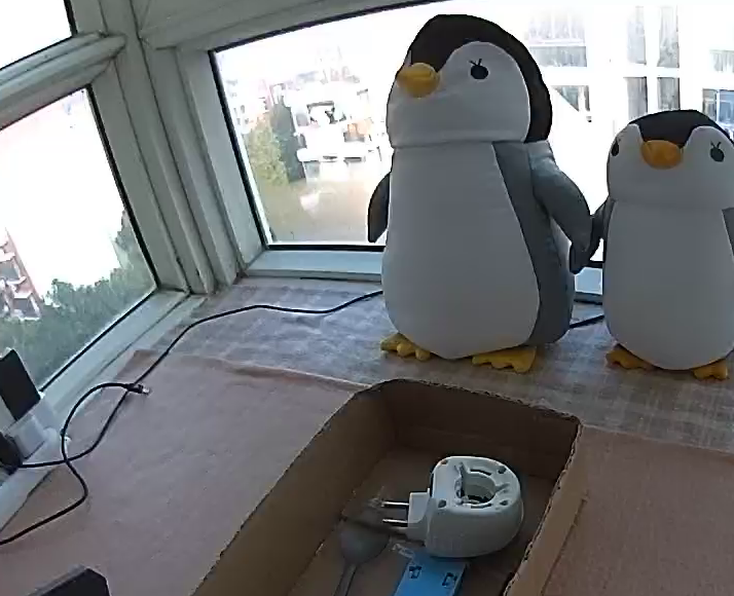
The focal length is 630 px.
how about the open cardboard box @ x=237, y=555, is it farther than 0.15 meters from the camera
yes
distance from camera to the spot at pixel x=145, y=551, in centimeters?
47.3 centimeters.
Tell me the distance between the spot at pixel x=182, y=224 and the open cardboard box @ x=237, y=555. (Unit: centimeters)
I'd say 54.6 centimeters.
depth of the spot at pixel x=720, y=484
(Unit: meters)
Approximately 0.368 meters.
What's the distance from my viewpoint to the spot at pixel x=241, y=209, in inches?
33.4 inches, roughly.
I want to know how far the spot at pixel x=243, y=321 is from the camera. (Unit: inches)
About 30.2 inches from the camera.
